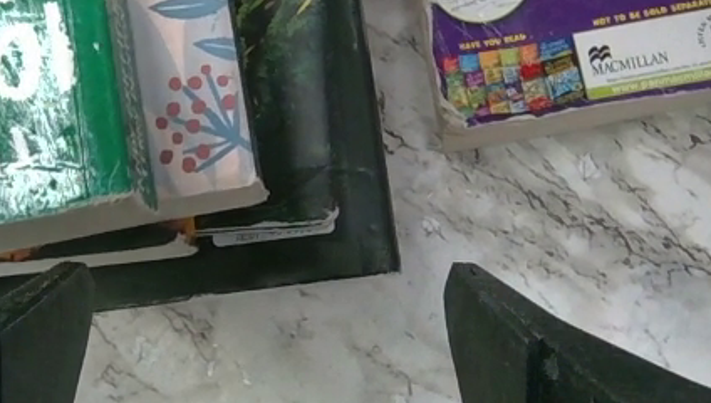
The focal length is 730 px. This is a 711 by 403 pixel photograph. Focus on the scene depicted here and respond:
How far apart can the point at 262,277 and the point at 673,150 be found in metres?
0.190

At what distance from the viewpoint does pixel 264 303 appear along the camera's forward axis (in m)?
0.318

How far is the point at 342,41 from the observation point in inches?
8.08

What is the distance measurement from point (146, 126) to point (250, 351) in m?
0.186

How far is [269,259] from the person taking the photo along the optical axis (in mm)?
201

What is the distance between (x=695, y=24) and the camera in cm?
28.9

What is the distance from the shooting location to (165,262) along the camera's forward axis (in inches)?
7.88

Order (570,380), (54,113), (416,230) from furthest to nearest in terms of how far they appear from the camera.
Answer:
(416,230) → (54,113) → (570,380)

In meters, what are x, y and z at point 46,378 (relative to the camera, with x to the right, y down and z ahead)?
(-0.051, 0.029, 0.116)

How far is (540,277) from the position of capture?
304mm

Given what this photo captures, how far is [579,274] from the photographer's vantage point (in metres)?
0.302

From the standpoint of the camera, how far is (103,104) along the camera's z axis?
0.125 m

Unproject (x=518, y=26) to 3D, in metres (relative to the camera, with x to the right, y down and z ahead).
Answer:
(0.064, -0.070, 0.294)

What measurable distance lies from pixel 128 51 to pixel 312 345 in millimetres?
195

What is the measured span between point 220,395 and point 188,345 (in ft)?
0.086

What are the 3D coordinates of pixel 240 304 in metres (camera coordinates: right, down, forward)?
(-0.051, 0.046, 0.320)

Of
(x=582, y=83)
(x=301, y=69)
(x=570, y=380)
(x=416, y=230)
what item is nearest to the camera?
(x=570, y=380)

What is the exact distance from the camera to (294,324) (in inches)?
12.40

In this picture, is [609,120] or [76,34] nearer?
[76,34]

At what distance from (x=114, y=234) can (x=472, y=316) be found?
3.42 inches

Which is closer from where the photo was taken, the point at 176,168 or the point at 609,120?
the point at 176,168

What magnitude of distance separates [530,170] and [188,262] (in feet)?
0.543

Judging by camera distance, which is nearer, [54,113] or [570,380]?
[570,380]
